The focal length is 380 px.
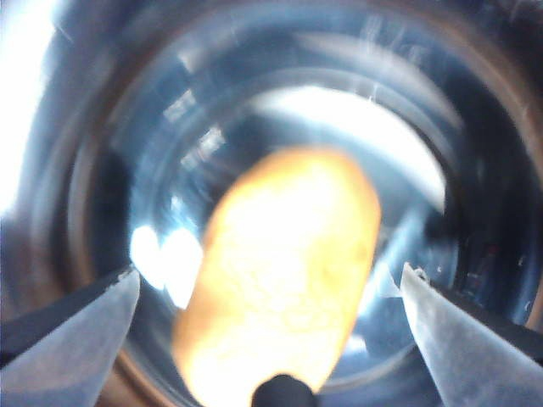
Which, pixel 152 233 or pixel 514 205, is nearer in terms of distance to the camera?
pixel 514 205

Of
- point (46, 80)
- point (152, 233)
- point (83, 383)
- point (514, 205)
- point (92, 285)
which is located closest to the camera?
point (83, 383)

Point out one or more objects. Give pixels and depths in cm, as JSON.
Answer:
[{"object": "orange-brown potato", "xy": [280, 276], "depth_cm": 10.6}]

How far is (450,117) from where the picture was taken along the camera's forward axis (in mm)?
153

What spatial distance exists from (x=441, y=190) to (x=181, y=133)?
0.115 m

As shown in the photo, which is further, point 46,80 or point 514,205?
point 514,205

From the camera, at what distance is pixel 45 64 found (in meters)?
0.125

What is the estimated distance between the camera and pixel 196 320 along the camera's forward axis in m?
0.110

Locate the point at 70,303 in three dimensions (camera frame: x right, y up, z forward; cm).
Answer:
(-4.4, -2.2, 8.1)

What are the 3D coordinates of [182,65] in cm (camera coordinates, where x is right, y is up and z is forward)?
(-3.6, 5.2, 14.5)

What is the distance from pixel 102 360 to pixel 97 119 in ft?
0.355

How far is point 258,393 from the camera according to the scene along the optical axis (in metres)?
0.107

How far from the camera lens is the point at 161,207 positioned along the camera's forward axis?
0.172 metres

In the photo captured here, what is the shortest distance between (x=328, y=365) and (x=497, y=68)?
0.115m

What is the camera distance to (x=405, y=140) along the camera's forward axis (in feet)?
0.537

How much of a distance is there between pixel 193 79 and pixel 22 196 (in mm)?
76

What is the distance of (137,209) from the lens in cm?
17.0

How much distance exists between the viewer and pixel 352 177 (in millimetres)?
109
